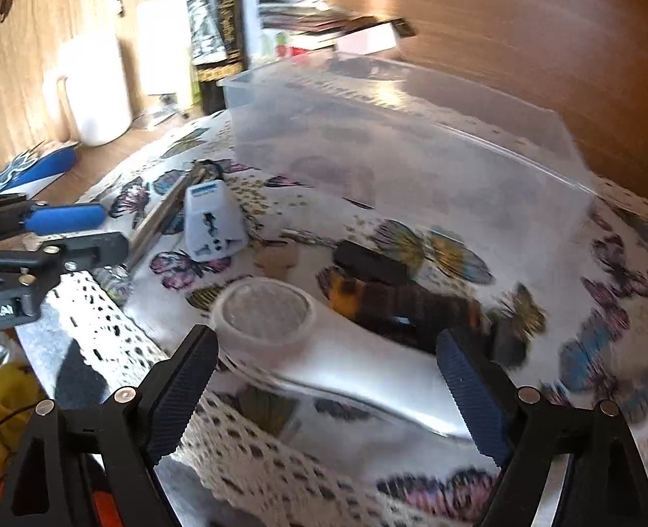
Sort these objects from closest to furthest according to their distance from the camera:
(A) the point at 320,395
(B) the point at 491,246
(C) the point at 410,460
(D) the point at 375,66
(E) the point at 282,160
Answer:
(C) the point at 410,460
(A) the point at 320,395
(B) the point at 491,246
(E) the point at 282,160
(D) the point at 375,66

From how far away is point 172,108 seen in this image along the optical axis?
1.249ft

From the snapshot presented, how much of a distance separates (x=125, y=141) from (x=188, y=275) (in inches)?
10.93

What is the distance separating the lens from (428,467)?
0.338 feet

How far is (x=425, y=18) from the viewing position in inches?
11.84

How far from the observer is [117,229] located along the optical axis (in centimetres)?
19.1

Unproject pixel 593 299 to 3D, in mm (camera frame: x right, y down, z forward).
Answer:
(188, 28, 158)

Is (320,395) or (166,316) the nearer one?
(320,395)

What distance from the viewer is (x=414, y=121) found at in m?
0.150

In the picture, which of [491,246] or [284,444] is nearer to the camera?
[284,444]

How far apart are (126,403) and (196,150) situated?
25.5 centimetres

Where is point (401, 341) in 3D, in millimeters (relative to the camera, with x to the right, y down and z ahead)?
(36, 37, 143)

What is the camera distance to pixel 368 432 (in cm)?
11.5

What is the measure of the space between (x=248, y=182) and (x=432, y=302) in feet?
0.520

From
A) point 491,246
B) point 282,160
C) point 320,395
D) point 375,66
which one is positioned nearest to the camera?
point 320,395

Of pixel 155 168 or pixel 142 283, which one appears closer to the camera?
pixel 142 283

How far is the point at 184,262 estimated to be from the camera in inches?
6.88

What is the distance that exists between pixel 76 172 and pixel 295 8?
0.321 m

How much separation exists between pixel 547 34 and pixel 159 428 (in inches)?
18.77

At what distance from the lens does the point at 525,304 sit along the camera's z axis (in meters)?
0.160

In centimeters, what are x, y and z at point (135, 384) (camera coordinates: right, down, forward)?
(-8.8, 5.8, 12.1)

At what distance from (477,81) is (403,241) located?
306 mm

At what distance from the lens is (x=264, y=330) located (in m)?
0.115
